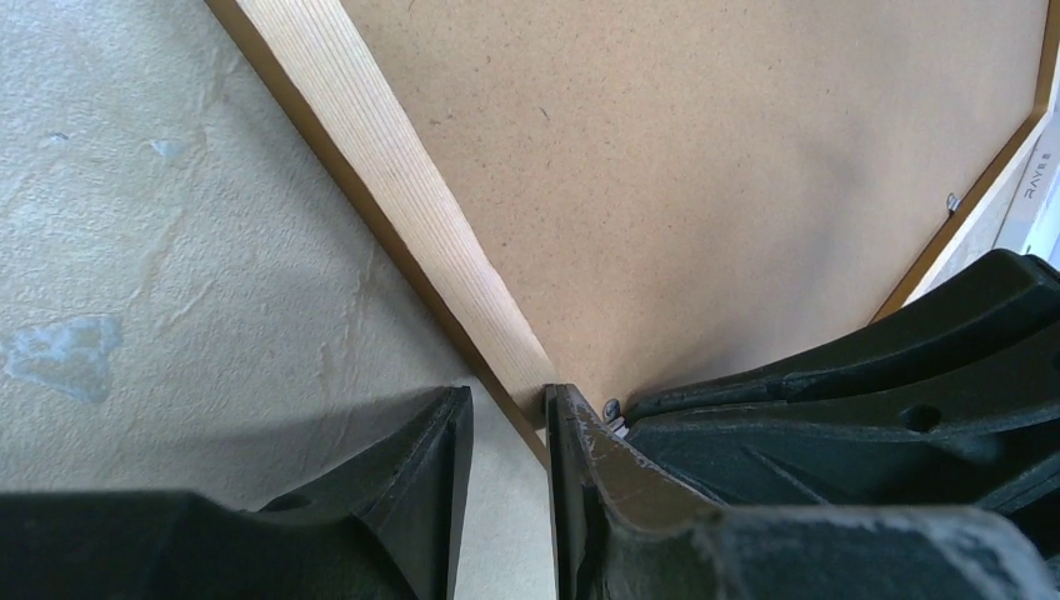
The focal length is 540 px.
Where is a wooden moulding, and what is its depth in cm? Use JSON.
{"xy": [400, 175], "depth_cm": 11.2}
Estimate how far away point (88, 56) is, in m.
0.087
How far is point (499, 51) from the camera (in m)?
0.124
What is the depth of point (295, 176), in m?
0.111
